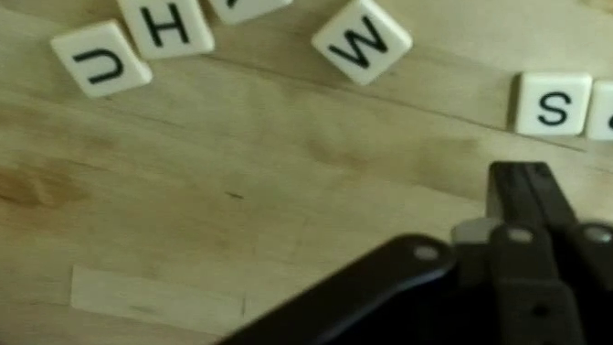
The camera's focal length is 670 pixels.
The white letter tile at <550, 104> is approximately 0.019 m in width.
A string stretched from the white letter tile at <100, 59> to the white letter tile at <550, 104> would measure 0.118 m.
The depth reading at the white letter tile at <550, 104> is 0.181 m.
